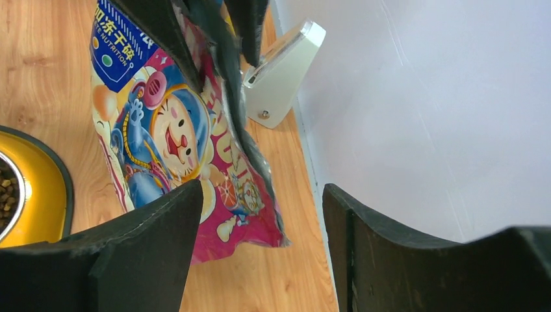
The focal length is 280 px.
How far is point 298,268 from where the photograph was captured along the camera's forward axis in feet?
1.547

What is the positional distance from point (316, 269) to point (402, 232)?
44.5 centimetres

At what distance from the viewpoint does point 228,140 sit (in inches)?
7.74

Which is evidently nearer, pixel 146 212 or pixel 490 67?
pixel 146 212

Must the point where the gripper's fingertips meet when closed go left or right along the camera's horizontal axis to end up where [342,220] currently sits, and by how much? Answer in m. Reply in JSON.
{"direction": "right", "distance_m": 0.031}

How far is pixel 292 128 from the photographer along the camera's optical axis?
0.565 meters

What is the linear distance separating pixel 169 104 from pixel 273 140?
31.0 cm

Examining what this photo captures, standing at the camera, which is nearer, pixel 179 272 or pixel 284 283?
pixel 179 272

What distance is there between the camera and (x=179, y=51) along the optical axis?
0.498ft

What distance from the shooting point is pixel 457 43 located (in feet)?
1.073

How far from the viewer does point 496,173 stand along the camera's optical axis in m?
0.297

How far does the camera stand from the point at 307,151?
568 mm

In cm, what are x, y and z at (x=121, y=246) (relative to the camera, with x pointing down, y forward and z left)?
(2.4, 7.1, 3.9)

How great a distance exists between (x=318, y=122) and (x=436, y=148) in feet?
0.792

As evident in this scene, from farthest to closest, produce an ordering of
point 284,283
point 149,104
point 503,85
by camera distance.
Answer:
point 284,283 > point 503,85 > point 149,104

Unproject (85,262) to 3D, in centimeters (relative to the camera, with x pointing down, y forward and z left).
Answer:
(2.3, 5.8, 4.0)

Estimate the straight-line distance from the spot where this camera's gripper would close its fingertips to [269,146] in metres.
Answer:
0.379

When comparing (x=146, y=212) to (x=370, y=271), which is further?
(x=146, y=212)

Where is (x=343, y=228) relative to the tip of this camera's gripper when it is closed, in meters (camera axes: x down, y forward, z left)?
(0.009, -0.048, -0.032)

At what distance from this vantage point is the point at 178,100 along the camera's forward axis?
233 millimetres

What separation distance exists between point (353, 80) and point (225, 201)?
1.141 feet

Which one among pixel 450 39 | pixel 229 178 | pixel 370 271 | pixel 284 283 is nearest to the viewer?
pixel 370 271

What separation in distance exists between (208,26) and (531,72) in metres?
0.310

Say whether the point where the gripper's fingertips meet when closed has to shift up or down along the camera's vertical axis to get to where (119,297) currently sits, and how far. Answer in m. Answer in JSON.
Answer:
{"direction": "down", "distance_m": 0.019}

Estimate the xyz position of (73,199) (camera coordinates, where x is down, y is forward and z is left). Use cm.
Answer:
(5.8, 35.9, 26.0)

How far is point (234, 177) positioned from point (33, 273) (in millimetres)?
148

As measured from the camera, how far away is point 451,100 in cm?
33.3
